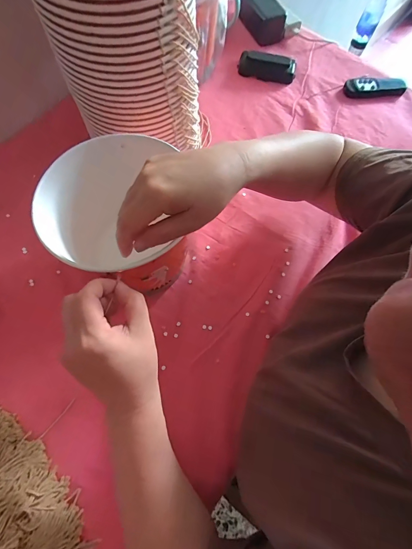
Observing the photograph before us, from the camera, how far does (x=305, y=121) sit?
0.52 m

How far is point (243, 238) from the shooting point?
42.7cm

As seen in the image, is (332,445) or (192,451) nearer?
(332,445)

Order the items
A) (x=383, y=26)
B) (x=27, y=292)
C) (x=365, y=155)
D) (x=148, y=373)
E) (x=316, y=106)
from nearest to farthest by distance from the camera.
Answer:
(x=148, y=373)
(x=365, y=155)
(x=27, y=292)
(x=316, y=106)
(x=383, y=26)

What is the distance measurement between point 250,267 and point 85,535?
358 mm

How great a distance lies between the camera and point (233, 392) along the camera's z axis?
13.63 inches

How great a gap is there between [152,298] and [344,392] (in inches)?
9.87

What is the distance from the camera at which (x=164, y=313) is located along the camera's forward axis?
37.9 centimetres

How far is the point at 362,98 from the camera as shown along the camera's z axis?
1.801 feet

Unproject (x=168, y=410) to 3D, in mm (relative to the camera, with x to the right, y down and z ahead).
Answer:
(-45, 162, 336)

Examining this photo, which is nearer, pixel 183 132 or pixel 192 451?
pixel 192 451

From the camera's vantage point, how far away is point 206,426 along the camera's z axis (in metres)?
0.34

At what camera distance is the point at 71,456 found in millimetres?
321

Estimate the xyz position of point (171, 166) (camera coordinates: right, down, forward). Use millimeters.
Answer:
(-28, -85, 227)

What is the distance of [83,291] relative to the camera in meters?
0.23

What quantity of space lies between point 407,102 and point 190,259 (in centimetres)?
52.9

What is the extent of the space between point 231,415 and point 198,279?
17.8cm

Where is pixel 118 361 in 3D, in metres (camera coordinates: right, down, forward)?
(-0.070, 0.070, 0.228)

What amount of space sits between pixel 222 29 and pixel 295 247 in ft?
1.43

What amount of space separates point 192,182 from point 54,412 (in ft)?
1.02

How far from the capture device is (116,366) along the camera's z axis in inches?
8.91

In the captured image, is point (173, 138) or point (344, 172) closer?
point (344, 172)

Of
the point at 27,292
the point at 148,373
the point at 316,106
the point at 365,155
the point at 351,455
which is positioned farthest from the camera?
the point at 316,106
